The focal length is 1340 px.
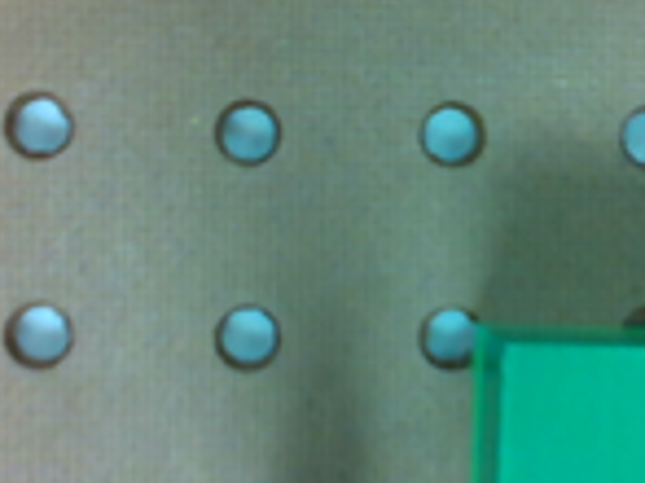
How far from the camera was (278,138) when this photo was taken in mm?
168

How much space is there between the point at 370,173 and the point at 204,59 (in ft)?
0.081

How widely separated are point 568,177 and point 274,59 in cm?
4.0

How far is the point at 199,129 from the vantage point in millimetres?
168

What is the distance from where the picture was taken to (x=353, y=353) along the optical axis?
0.168 metres

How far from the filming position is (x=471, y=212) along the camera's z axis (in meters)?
0.167

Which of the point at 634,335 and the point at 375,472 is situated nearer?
the point at 634,335

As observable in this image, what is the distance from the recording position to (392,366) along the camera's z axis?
16.8cm

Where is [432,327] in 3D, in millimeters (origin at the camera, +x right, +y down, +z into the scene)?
(5, 4, 63)

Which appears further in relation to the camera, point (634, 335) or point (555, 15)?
point (555, 15)

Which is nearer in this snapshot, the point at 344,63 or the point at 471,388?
the point at 471,388

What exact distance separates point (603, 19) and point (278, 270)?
5.1 centimetres

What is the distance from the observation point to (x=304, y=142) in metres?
0.168

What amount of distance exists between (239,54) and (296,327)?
1.35 inches

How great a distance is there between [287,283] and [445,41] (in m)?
0.036

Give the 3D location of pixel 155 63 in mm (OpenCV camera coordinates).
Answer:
(-20, -22, 168)

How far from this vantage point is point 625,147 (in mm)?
169

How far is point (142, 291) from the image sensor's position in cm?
16.8

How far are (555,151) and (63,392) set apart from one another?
0.068 metres

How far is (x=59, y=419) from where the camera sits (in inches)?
6.63

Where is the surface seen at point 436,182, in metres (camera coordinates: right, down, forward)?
(0.014, -0.007, 0.168)
